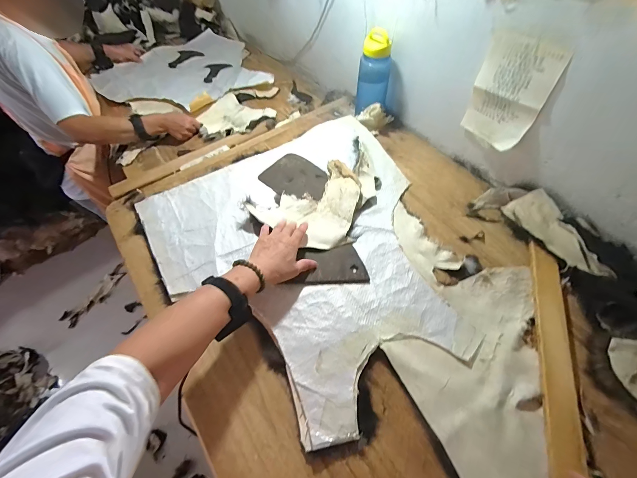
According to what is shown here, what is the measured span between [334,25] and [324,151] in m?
0.41

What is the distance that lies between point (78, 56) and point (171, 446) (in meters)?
1.70

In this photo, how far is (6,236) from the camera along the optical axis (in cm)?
176.7

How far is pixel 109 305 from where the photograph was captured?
1.70 m

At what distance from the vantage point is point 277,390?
1.529 feet

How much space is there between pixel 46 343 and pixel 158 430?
843 millimetres

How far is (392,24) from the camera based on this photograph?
0.70 m

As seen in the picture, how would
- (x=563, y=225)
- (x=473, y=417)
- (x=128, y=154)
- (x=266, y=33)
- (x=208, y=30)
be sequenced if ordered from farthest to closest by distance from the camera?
(x=208, y=30) > (x=266, y=33) > (x=128, y=154) > (x=563, y=225) > (x=473, y=417)

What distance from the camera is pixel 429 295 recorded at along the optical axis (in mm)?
544

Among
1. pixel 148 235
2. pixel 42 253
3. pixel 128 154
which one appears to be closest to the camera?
pixel 148 235

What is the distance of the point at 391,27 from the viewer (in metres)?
0.70

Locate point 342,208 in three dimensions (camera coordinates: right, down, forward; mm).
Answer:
(53, -68, 645)

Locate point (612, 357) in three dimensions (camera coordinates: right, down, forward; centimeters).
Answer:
(46.8, 18.8, 46.9)

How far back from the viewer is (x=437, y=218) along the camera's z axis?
2.142ft

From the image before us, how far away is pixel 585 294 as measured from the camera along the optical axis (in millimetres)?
526

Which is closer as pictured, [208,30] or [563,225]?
[563,225]

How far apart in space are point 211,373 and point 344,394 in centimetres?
21.5

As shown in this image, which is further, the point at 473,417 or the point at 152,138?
the point at 152,138

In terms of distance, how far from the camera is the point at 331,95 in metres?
1.00

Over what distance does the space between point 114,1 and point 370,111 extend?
1.39m

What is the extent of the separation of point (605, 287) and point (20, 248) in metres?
2.72

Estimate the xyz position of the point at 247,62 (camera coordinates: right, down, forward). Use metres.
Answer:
(-0.311, -0.772, 1.290)
